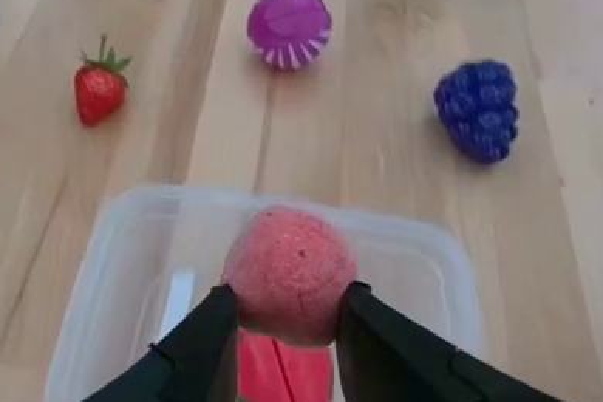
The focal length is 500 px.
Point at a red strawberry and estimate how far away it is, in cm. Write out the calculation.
Pixel: (99, 81)
Opposite edges: (74, 78), (126, 84)
Apparent size = √((126 − 74)² + (84 − 78)²) = 52 px
Physical size ≈ 3.2 cm
Distance from the camera = focal length × physical size ÷ apparent size = 500 × 3.2 ÷ 52 = 30.8 cm
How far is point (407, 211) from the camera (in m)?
0.302
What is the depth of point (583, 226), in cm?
30.3
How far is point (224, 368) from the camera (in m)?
0.076
